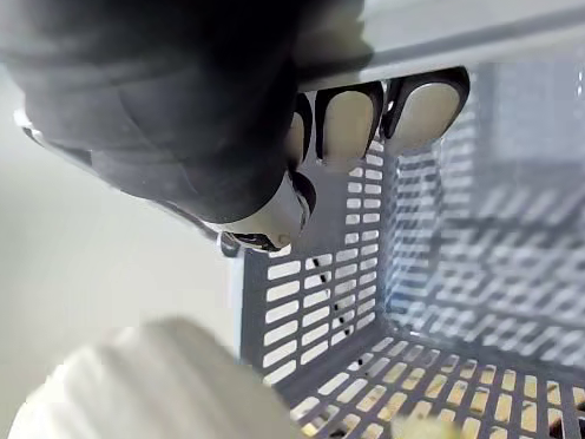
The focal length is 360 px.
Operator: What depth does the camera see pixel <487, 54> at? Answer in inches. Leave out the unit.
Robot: 2.8
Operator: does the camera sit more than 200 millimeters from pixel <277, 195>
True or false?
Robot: false
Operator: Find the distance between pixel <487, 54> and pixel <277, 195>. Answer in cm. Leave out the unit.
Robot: 5.6
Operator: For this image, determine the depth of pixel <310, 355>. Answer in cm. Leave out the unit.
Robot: 27.6
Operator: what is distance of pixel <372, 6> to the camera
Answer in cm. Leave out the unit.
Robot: 6.6
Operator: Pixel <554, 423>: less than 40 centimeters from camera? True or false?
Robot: true
